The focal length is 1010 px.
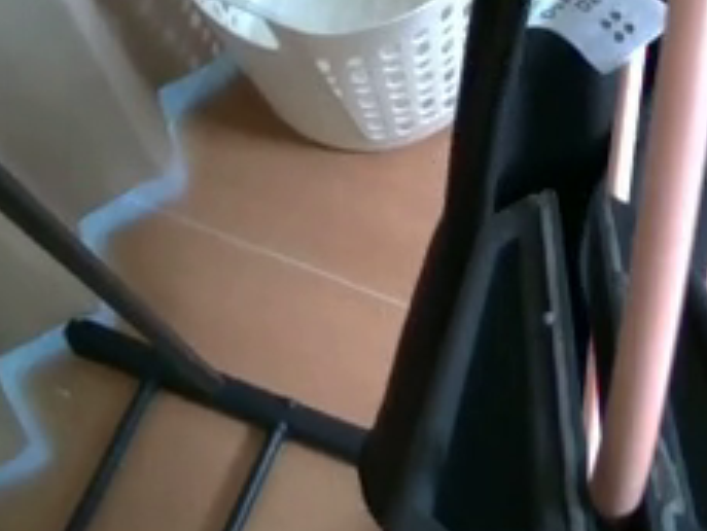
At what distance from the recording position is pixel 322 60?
105.2 cm

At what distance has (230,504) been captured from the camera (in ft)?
3.83

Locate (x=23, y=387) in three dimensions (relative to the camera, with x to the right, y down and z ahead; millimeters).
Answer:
(-384, 146, 1261)

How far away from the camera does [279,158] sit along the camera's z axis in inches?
52.69

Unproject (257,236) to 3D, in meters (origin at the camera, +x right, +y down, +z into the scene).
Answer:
(-0.114, -0.037, 1.303)

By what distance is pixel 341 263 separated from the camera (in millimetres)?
1264

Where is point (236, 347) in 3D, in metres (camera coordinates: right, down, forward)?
(-0.135, 0.099, 1.248)

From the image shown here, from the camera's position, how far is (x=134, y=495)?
3.909 feet

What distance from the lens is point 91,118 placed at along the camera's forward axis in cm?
112.4

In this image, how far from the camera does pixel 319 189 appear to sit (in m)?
1.31

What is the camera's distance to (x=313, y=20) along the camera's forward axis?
52.53 inches

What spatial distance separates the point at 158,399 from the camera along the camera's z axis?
1231 mm
